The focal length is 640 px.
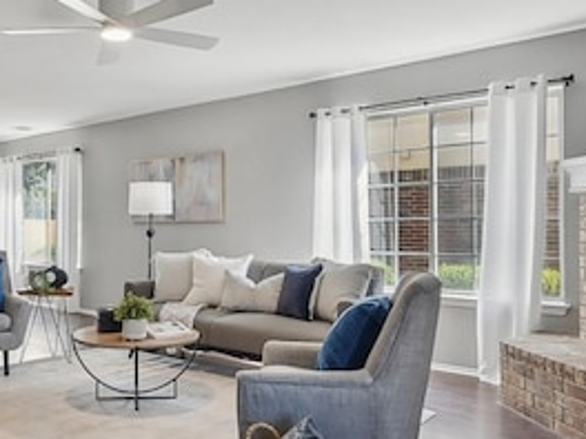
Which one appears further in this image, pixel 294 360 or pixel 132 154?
pixel 132 154

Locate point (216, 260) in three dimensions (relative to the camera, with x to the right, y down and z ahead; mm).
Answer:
(-739, 377, 5857)

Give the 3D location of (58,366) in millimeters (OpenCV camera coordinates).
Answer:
(-1858, 1165, 4797)

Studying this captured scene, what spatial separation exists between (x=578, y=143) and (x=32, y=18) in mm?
3724

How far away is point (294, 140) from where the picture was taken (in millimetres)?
6108

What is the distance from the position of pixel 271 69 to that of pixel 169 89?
1.20 metres

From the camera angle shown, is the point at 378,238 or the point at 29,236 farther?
the point at 29,236

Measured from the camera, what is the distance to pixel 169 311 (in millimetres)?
5340

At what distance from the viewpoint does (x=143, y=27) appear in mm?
3476

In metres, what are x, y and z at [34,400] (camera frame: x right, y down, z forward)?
(-1.67, 1.16, 3.87)

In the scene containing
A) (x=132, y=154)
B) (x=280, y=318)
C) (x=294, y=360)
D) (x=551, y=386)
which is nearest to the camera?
(x=294, y=360)

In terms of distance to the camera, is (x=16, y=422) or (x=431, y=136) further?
(x=431, y=136)

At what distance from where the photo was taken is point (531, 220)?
4809 millimetres

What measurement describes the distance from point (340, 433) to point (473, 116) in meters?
3.39

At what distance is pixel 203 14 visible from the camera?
401 cm

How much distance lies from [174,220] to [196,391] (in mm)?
3011

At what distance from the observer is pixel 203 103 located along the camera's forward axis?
6800 mm

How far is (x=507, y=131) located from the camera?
16.0 feet

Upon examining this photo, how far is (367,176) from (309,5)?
2031 mm

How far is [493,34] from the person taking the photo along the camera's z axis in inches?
191

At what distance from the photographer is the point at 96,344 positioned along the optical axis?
12.2ft

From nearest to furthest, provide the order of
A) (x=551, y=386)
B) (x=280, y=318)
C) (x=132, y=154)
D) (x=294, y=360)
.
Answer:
(x=294, y=360) < (x=551, y=386) < (x=280, y=318) < (x=132, y=154)

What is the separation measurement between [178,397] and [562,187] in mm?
3000
